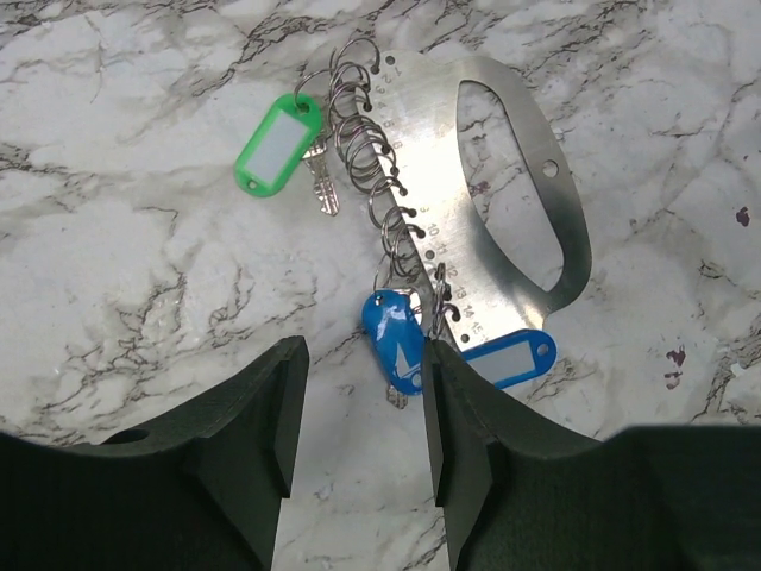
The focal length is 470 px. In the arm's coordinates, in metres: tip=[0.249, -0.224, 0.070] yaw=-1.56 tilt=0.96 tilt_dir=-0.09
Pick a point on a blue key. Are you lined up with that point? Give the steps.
Blue key: pixel (397, 338)
Spot straight below the gripper: (351, 344)
Offset right in the picture: about 0.019 m
Offset up in the picture: about 0.003 m
Picture right, in the arm's axes = (cos(yaw), sin(yaw)) = (cos(-1.56), sin(-1.56)) = (0.011, -1.000)
Picture up, in the arm's axes = (-sin(yaw), cos(yaw)) = (1.000, 0.011)
Move = offset right * picture right + offset up * picture up = 0.019 * (0.011, -1.000) + 0.003 * (1.000, 0.011) = (0.003, -0.019) m
New position = tip + move = (0.249, -0.224) + (0.003, -0.019) = (0.252, -0.243) m
Distance to move = sqrt(0.003^2 + (-0.019)^2) = 0.019 m
Lined up (within 0.02 m)? 0.019 < 0.02, so yes
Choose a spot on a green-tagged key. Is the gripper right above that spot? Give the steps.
Green-tagged key: pixel (268, 161)
Spot straight below the gripper: (351, 344)
Offset right in the picture: about -0.036 m
Offset up in the picture: about 0.079 m
Picture right, in the arm's axes = (cos(yaw), sin(yaw)) = (cos(-1.56), sin(-1.56)) = (0.011, -1.000)
Picture up, in the arm's axes = (-sin(yaw), cos(yaw)) = (1.000, 0.011)
Move = offset right * picture right + offset up * picture up = -0.036 * (0.011, -1.000) + 0.079 * (1.000, 0.011) = (0.079, 0.037) m
New position = tip + move = (0.249, -0.224) + (0.079, 0.037) = (0.328, -0.187) m
Distance to move = sqrt(0.079^2 + 0.037^2) = 0.087 m
Lined up (within 0.02 m)? 0.087 >= 0.02, so no
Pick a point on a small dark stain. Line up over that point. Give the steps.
Small dark stain: pixel (741, 217)
Spot straight below the gripper: (351, 344)
Offset right in the picture: about 0.195 m
Offset up in the picture: about 0.062 m
Picture right, in the arm's axes = (cos(yaw), sin(yaw)) = (cos(-1.56), sin(-1.56)) = (0.011, -1.000)
Picture up, in the arm's axes = (-sin(yaw), cos(yaw)) = (1.000, 0.011)
Move = offset right * picture right + offset up * picture up = 0.195 * (0.011, -1.000) + 0.062 * (1.000, 0.011) = (0.064, -0.194) m
New position = tip + move = (0.249, -0.224) + (0.064, -0.194) = (0.313, -0.418) m
Distance to move = sqrt(0.064^2 + (-0.194)^2) = 0.204 m
Lined up already (within 0.02 m)? 0.204 >= 0.02, so no
